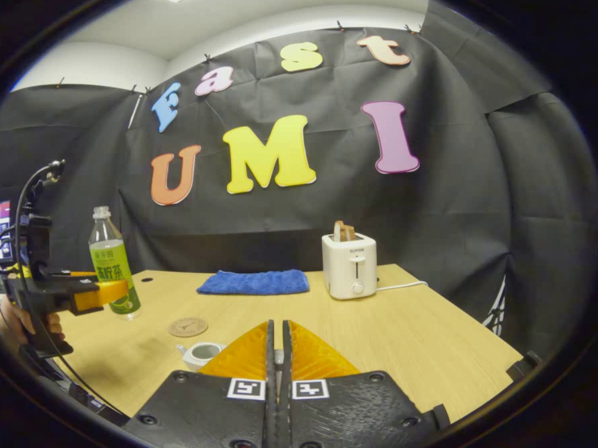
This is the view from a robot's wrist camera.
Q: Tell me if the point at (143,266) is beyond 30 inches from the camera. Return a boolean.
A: True
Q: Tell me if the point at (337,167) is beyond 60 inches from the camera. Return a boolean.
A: False
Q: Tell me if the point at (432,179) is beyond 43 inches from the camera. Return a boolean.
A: False
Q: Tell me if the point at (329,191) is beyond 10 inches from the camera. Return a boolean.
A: True
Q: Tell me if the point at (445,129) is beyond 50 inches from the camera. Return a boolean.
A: False
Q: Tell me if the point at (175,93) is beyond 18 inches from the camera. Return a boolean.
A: True
